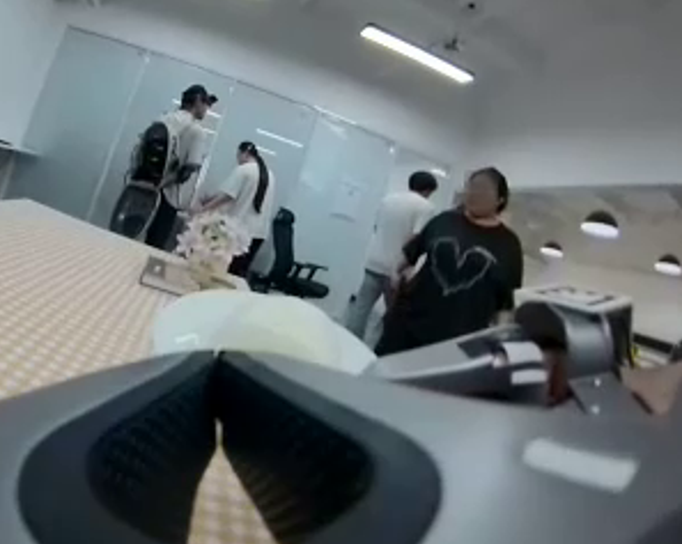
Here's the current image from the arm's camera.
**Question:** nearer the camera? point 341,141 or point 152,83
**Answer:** Point 152,83

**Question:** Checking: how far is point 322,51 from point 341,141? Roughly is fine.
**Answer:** About 108cm

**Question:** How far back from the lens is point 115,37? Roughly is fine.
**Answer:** About 253cm

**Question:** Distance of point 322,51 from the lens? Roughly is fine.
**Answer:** About 354cm

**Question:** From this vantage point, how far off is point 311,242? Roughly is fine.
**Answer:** About 397cm

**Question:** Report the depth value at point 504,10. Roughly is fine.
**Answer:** About 302cm

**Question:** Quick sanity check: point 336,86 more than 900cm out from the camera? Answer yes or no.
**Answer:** No

